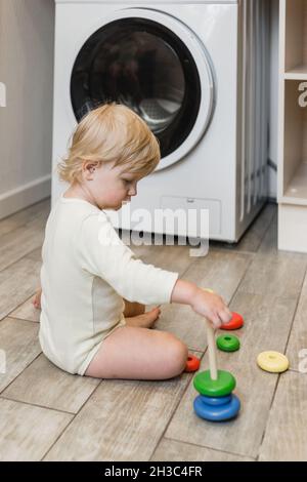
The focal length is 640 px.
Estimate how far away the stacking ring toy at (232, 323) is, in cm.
132.3
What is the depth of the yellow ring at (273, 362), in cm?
116.4
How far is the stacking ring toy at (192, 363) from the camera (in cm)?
116.0
